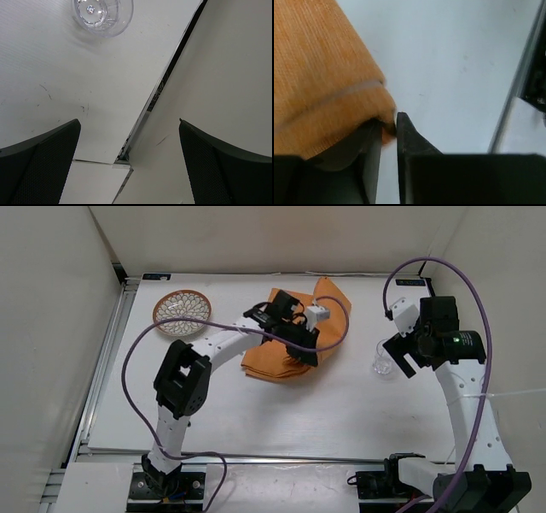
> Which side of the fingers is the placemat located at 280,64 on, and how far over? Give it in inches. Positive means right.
-2.9
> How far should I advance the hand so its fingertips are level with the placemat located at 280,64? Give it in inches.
1.3
